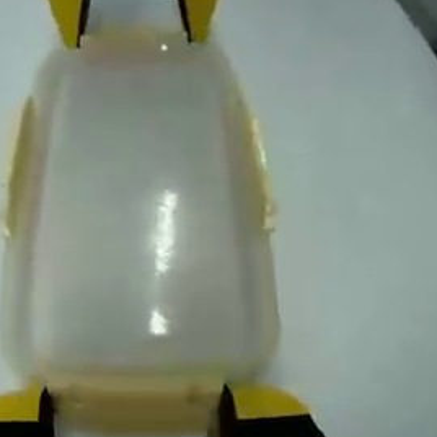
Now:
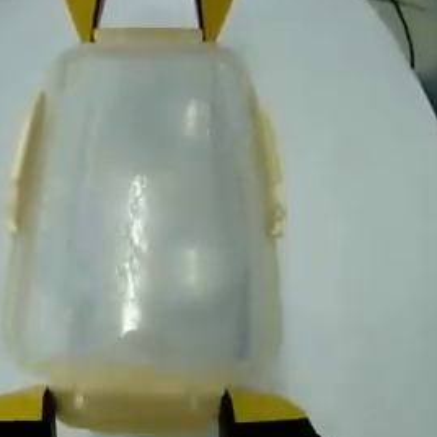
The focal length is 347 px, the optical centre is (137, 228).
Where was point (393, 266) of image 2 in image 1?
[344, 18]
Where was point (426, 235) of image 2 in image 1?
[370, 14]
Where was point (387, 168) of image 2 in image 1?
out of view
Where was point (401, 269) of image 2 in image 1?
[352, 21]
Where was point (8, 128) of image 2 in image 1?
out of view
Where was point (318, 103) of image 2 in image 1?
out of view
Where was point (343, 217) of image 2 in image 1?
out of view
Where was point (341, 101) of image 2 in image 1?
out of view
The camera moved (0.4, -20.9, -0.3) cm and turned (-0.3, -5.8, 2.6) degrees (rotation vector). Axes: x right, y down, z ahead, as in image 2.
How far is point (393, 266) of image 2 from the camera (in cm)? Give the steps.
Match in image 1: (344, 18)
Lens distortion: too large to triangulate
Depth by eye ≈ 19.2 cm
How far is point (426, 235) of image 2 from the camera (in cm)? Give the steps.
Match in image 1: (370, 14)
Lens distortion: too large to triangulate
Depth by eye ≈ 19.4 cm
